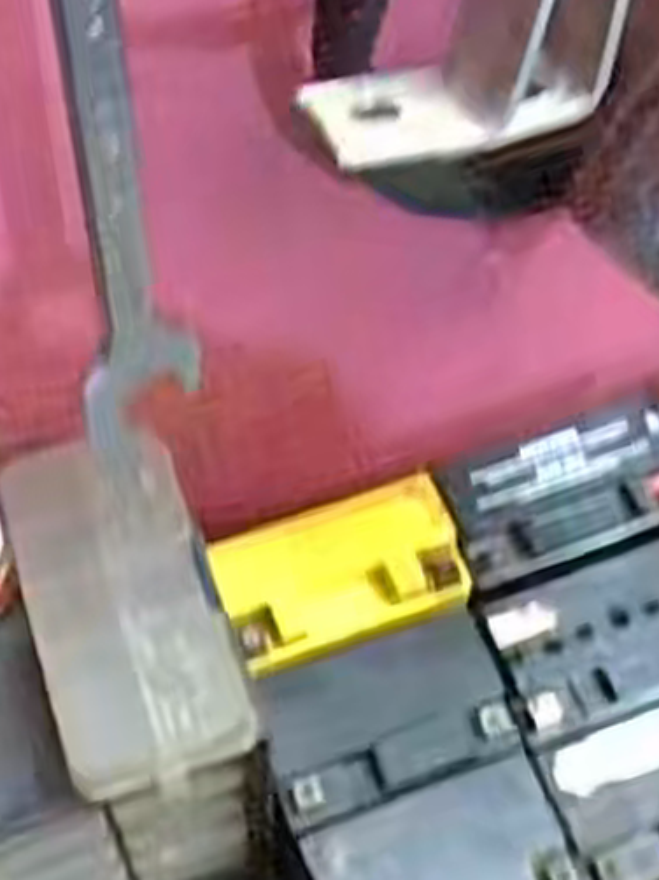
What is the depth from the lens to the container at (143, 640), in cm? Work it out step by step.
Opposite edges: (79, 439), (178, 776)
Actual span parallel to the image plane ≈ 12.8 cm
Apparent span = √((178 − 79)² + (776 − 439)²) = 351 px
Focal length ≈ 1400 px
Depth = focal length × actual span ÷ apparent span = 1400 × 12.8 ÷ 351 = 51.1 cm
